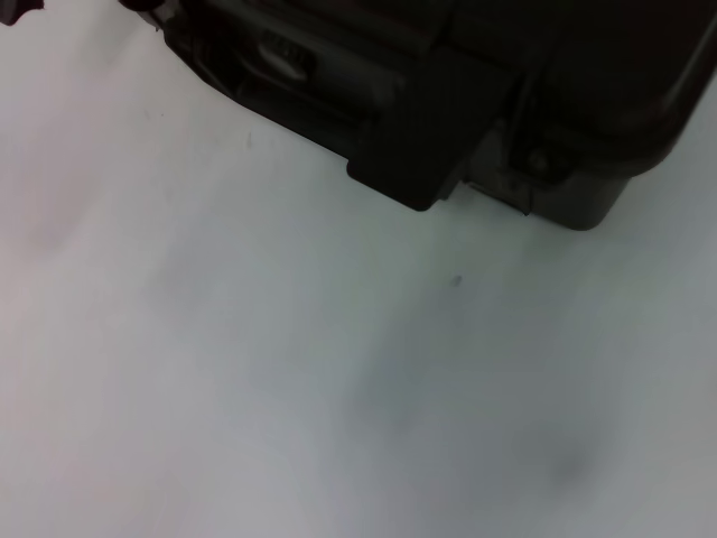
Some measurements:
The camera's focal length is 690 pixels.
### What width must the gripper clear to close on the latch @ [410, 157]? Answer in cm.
2.5 cm

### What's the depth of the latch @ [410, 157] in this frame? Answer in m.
0.175 m

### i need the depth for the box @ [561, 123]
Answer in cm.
19.2 cm

